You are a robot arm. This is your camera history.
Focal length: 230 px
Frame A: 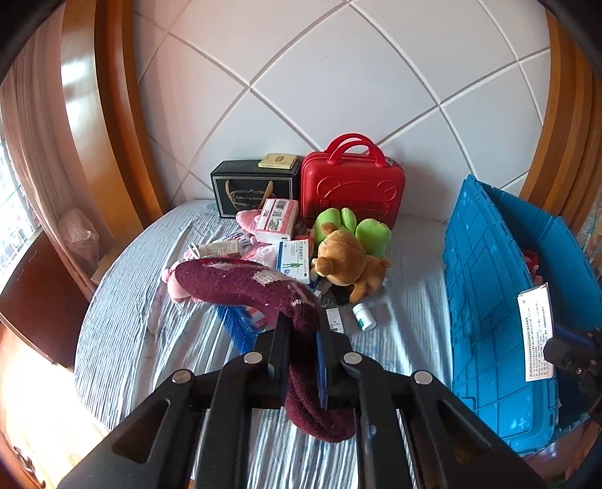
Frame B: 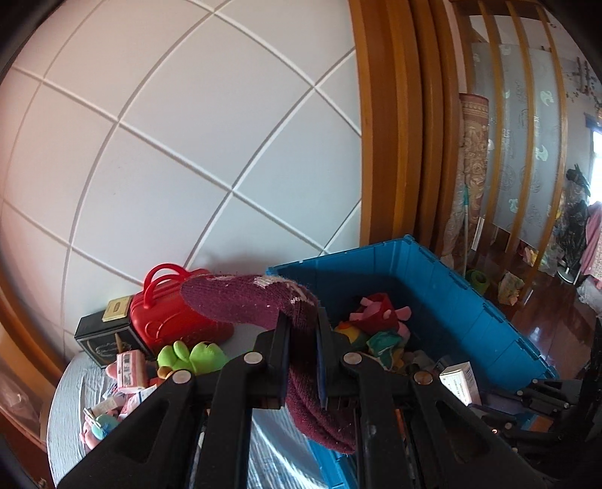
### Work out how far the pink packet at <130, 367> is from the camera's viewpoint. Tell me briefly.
Roughly 44.7 centimetres from the viewpoint.

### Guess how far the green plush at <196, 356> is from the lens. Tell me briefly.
Depth: 51.5 centimetres.

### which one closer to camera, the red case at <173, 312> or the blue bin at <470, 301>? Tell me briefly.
The blue bin, I think.

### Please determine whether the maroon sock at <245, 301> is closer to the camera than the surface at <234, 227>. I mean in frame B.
Yes

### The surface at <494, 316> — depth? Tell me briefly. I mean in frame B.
That's 32.5 centimetres.

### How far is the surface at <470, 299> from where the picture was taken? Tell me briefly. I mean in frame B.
Maybe 39.0 centimetres.

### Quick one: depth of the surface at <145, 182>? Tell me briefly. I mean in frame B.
Roughly 52.2 centimetres.

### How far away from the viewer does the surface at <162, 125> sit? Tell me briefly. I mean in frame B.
Looks like 47.1 centimetres.

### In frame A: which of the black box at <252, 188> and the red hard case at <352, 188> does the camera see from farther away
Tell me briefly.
My answer is the black box.

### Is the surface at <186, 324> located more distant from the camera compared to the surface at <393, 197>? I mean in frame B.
No

